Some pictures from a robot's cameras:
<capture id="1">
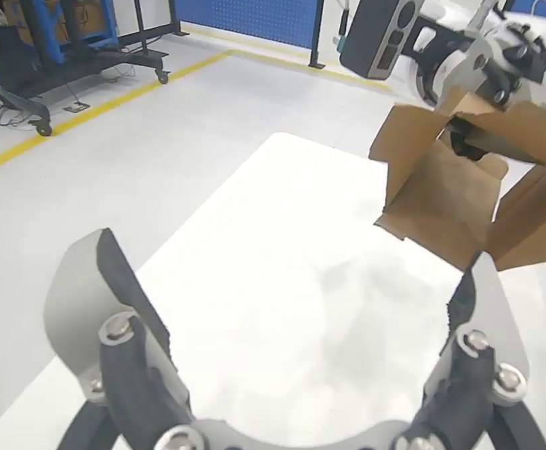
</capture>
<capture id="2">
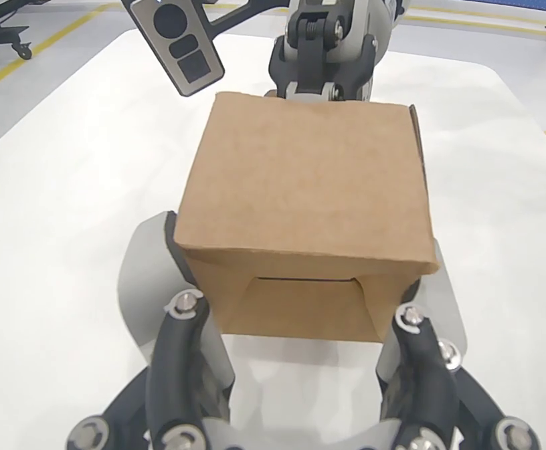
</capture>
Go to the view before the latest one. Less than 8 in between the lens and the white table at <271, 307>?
No
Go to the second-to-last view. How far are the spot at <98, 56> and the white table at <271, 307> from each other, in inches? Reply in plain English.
About 100.4 in, straight-line.
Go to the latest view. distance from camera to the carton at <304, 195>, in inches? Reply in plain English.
About 4.1 in.
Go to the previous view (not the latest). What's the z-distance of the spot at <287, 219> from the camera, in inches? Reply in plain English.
It's about 22.0 in away.
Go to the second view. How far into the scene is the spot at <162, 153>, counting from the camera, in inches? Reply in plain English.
It's 12.5 in away.
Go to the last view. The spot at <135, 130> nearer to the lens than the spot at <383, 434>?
No
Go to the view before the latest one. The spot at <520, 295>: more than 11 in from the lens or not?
Yes
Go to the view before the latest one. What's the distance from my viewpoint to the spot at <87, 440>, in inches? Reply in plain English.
Roughly 2.8 in from the viewpoint.
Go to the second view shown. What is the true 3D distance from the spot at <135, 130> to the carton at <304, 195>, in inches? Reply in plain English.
The distance is about 11.6 in.
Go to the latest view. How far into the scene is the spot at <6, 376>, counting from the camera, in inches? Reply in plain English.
The depth is 7.0 in.
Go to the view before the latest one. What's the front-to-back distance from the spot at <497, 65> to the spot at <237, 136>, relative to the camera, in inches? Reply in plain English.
The spot at <237, 136> is farther by 70.0 in.
